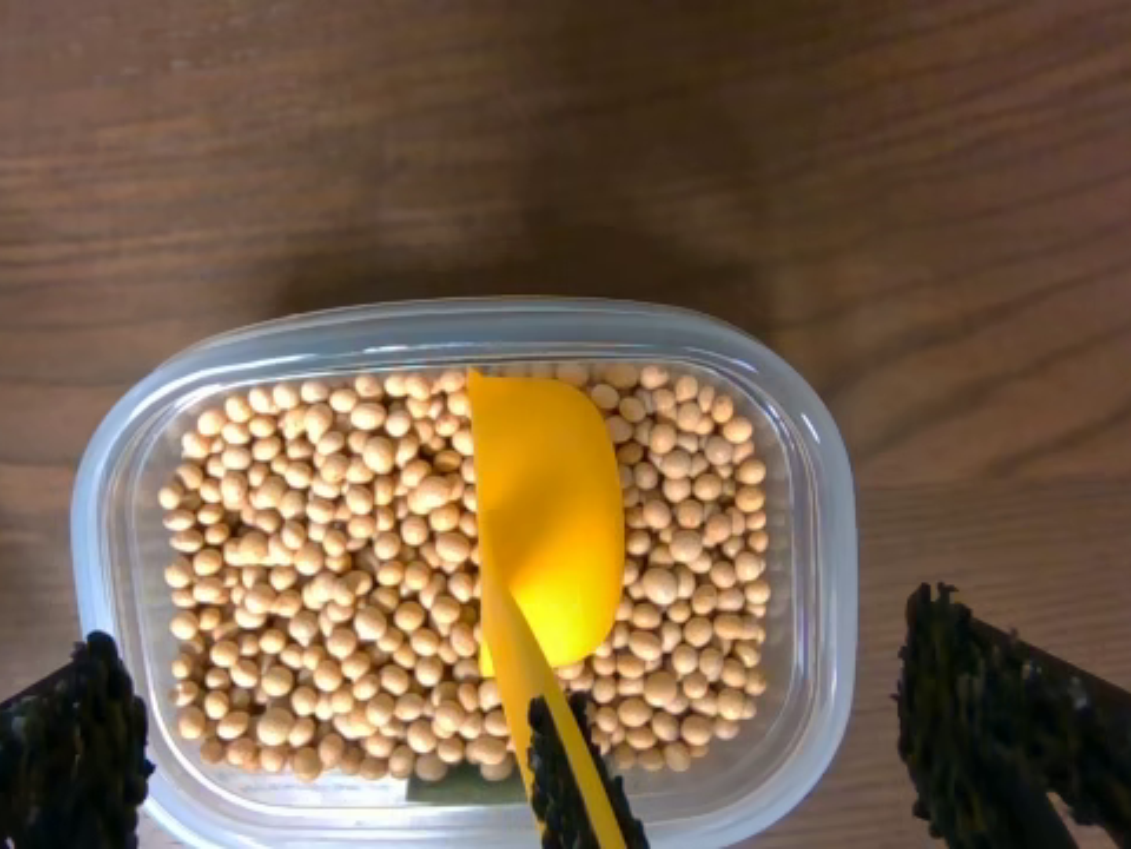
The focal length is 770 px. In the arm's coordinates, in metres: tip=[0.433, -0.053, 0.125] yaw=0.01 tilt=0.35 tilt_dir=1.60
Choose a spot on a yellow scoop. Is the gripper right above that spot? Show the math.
Yellow scoop: pixel (545, 461)
Where the gripper would land: (497, 597)
Error right in the image ≈ 0.009 m
Error up in the image ≈ 0.023 m
Image right, in the arm's axes = (cos(yaw), sin(yaw)) = (cos(0.01), sin(0.01)) = (1.000, 0.010)
Image up, in the arm's axes = (-sin(yaw), cos(yaw)) = (-0.010, 1.000)
Move = error right × image right + error up × image up = 0.009 × (1.000, 0.010) + 0.023 × (-0.010, 1.000) = (0.009, 0.023) m
Target = tip + move = (0.433, -0.053) + (0.009, 0.023) = (0.442, -0.030) m
Distance to move = √(0.009² + 0.023²) = 0.025 m
Lined up (within 0.02 m)? 0.025 ≥ 0.02, so no
